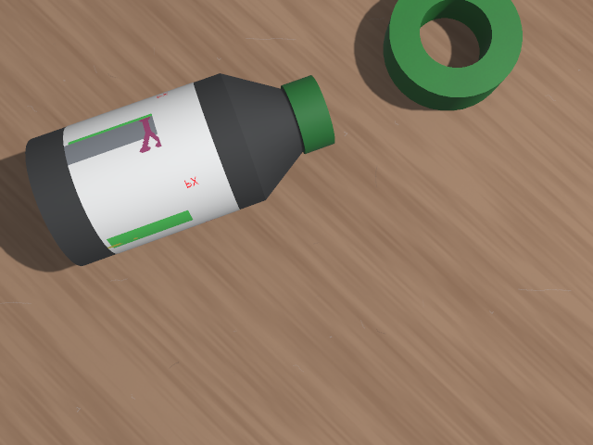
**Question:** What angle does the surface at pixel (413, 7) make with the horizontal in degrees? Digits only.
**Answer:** 0

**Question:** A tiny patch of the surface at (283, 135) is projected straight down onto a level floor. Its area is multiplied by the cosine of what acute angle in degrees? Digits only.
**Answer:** 44

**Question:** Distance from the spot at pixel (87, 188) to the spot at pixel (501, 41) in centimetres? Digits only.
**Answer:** 18.6

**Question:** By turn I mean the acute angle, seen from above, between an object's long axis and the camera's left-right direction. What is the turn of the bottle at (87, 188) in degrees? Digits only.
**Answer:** 20

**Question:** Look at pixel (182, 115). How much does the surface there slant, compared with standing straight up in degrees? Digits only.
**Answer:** 72

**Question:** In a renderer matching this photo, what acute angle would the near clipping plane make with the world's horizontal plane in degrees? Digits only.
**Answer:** 8

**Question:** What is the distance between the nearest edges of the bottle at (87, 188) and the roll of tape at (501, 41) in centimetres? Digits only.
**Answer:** 4.0

